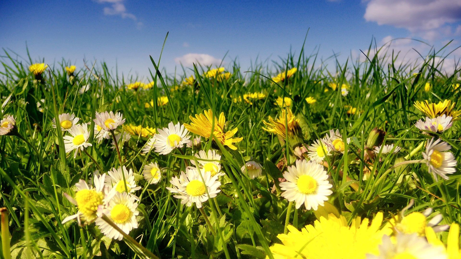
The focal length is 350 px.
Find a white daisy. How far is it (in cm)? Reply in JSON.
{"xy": [408, 248], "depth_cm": 9.2}
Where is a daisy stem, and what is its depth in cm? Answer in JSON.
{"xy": [389, 171], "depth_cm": 14.2}
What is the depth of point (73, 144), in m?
0.206
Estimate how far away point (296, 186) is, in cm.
14.1
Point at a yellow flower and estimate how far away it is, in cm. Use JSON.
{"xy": [218, 129], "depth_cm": 17.9}
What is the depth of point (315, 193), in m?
0.139
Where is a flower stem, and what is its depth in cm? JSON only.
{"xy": [288, 217], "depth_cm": 14.4}
